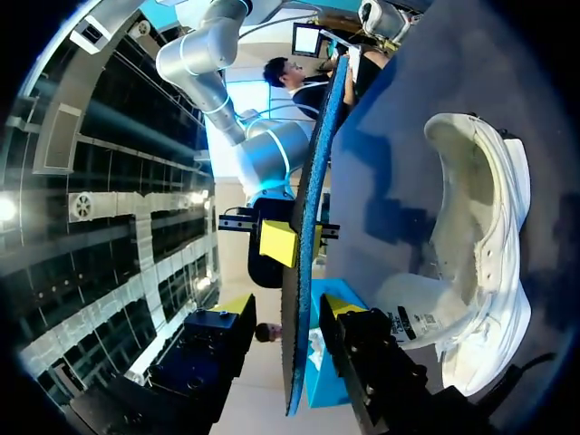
depth of point 153,229 = 158.6in.
depth of point 162,138 = 154.3in.
depth of point 366,266 = 19.4in.
depth of point 166,225 = 177.6in.
depth of point 250,158 = 13.1in.
